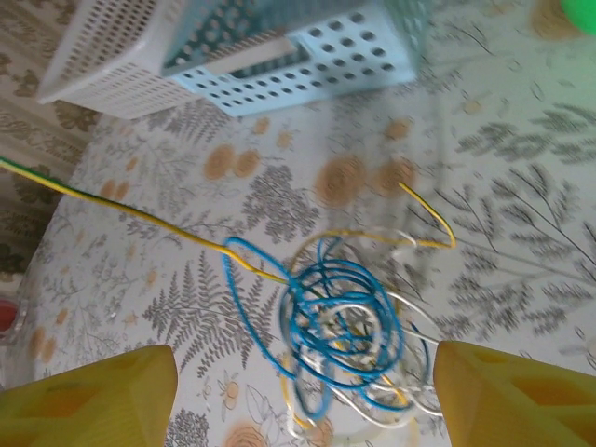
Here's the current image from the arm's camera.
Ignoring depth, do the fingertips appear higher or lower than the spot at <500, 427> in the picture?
higher
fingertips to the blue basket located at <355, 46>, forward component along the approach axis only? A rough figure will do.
about 19 centimetres
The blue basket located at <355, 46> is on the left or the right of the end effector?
right
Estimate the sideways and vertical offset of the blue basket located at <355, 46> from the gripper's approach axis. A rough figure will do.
4 centimetres right; 8 centimetres up
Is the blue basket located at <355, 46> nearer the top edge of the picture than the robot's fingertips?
yes
